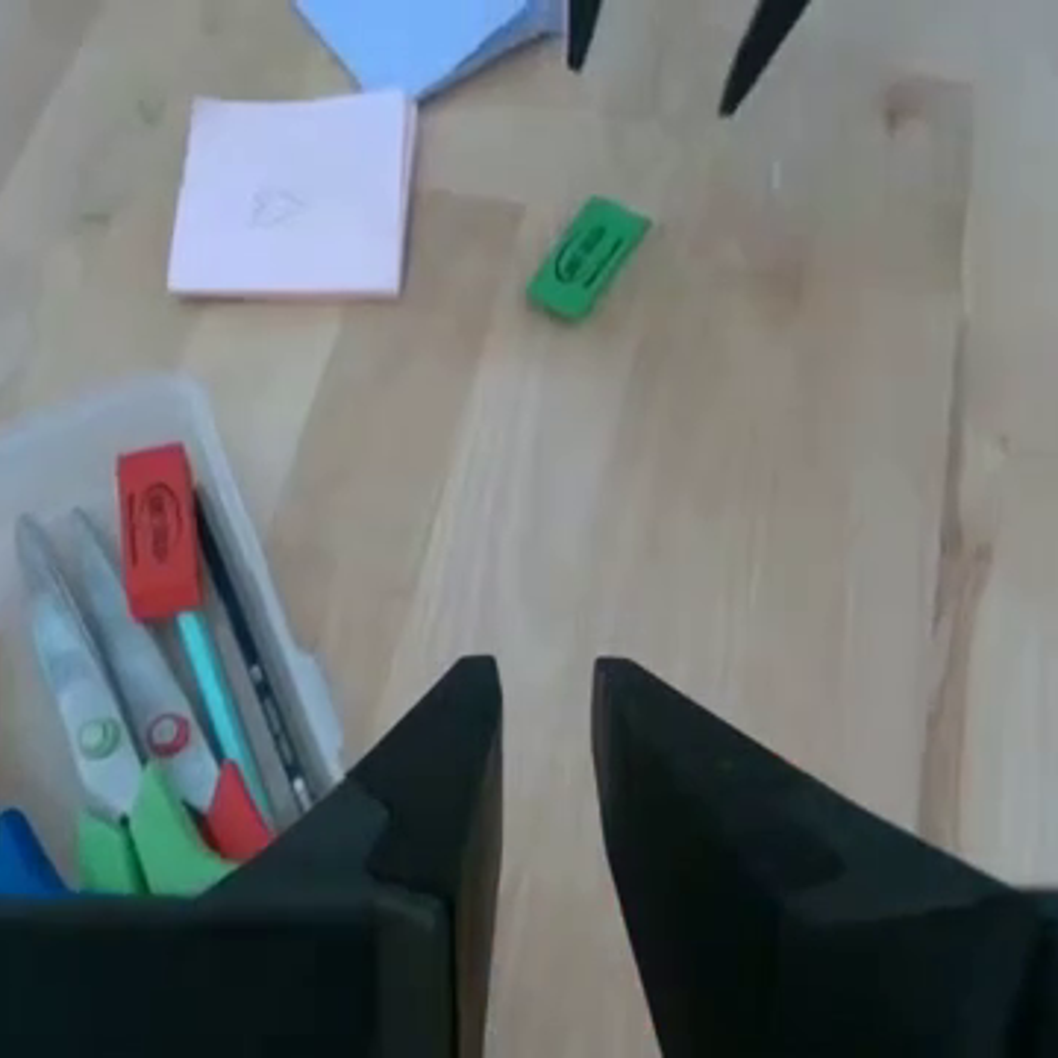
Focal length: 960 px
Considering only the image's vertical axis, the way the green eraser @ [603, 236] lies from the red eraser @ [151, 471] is up.
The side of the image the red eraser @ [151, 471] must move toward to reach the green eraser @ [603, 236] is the right.
